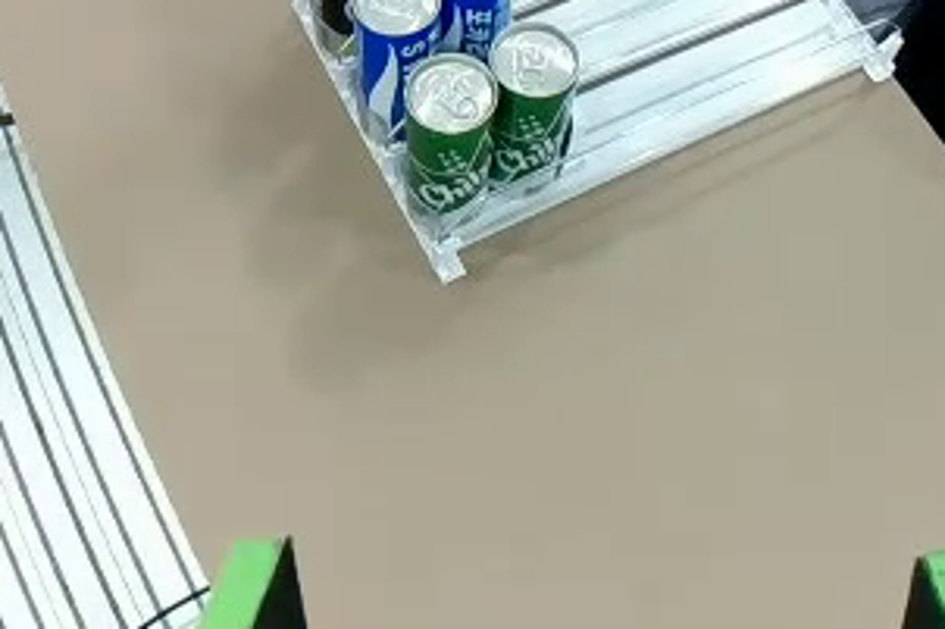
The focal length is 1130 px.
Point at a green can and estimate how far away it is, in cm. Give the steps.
Position in the image: (449, 98)
Opposite edges: (409, 133), (490, 136)
Apparent size = √((490 - 409)² + (136 - 133)²) = 81 px
Real size ≈ 4.6 cm
Depth = focal length × real size / apparent size = 1130 × 4.6 / 81 = 64.2 cm
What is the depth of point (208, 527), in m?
0.64
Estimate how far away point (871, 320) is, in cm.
74.5
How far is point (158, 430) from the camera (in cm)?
66.4
